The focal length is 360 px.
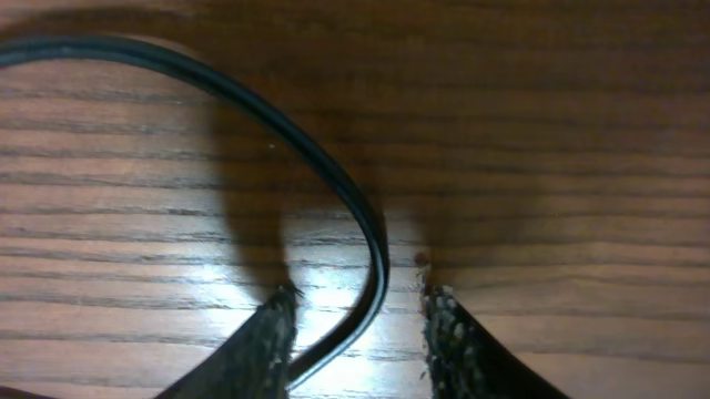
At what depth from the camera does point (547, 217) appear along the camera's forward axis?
9.2 cm

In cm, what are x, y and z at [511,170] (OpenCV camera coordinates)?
(3.9, -0.7, 8.7)

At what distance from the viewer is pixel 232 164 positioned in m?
0.082

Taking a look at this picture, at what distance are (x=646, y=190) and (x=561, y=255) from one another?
1.02 inches

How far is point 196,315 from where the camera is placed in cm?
9.7

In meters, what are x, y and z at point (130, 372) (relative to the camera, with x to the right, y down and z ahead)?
(-0.064, 0.051, 0.103)

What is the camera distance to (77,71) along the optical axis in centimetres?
7.3

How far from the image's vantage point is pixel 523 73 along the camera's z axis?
0.078 m

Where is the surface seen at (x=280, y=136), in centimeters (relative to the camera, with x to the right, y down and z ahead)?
(-1.6, -1.3, 7.9)

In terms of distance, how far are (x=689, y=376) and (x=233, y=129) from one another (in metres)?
0.160

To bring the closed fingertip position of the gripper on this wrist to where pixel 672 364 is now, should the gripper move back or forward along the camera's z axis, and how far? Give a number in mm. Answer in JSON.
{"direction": "forward", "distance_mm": 20}

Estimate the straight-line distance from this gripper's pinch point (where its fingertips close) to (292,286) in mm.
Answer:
19

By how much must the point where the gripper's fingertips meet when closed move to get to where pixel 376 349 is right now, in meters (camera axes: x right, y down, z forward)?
(0.008, 0.010, 0.011)

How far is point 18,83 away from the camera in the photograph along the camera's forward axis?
73mm

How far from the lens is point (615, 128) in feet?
0.277

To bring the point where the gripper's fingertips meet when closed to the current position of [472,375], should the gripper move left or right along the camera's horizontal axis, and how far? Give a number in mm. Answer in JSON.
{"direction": "right", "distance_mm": 21}

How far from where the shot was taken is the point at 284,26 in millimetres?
72

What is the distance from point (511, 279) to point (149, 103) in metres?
0.100

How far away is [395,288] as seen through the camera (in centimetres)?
9.8

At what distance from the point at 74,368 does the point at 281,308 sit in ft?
0.214

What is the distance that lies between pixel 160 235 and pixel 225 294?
0.022m

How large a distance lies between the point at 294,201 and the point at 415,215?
3.0 centimetres
